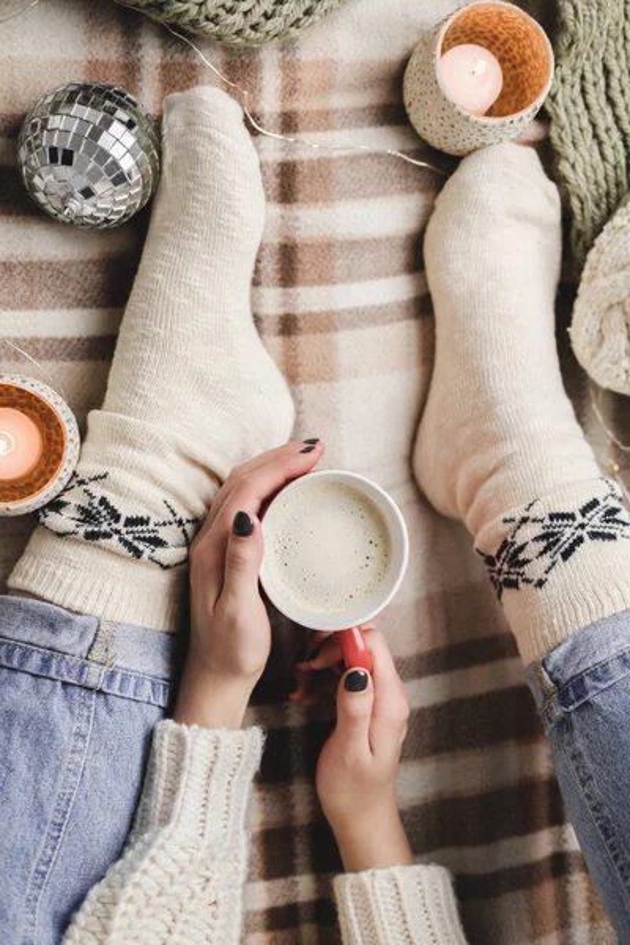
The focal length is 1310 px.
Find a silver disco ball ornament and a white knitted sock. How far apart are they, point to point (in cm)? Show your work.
Silver disco ball ornament: pixel (88, 155), depth ≈ 78.7 cm
White knitted sock: pixel (170, 386), depth ≈ 84.8 cm
Difference in the image plane ≈ 14.2 cm
Depth difference = 84.8 - 78.7 = 6.1 cm
Total distance = √(difference in the image plane² + depth difference²) = √(14.2² + 6.1²) = 15.5 cm
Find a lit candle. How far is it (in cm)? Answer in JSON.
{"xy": [471, 77], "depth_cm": 85.5}
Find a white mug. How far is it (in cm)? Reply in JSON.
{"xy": [378, 594], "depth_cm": 78.5}
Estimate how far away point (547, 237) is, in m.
0.914
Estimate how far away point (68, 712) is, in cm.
77.9
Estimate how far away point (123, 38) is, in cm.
86.6
